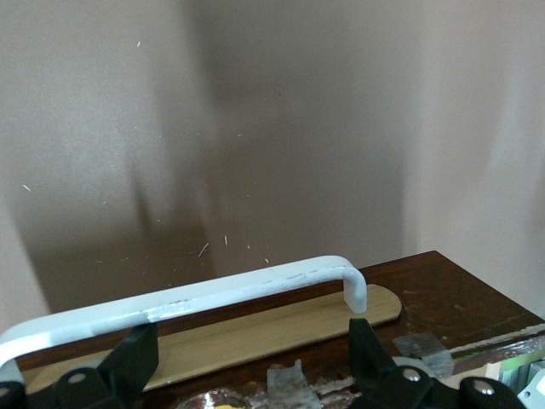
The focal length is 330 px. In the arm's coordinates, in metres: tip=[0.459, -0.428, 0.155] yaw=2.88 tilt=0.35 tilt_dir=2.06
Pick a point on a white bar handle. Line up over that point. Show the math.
White bar handle: pixel (54, 330)
Going straight down, the gripper lands at: (254, 333)
Offset right in the picture ≈ -0.081 m
Offset up in the picture ≈ 0.026 m
Picture right, in the arm's axes = (cos(yaw), sin(yaw)) = (cos(2.88), sin(2.88)) = (-0.966, 0.259)
Picture up, in the arm's axes = (-sin(yaw), cos(yaw)) = (-0.259, -0.966)
Move = offset right × picture right + offset up × picture up = -0.081 × (-0.966, 0.259) + 0.026 × (-0.259, -0.966) = (0.072, -0.046) m
Target = tip + move = (0.459, -0.428) + (0.072, -0.046) = (0.531, -0.474) m
Distance to move = √(0.072² + (-0.046)²) = 0.085 m
Already lined up (within 0.02 m)? 0.085 ≥ 0.02, so no
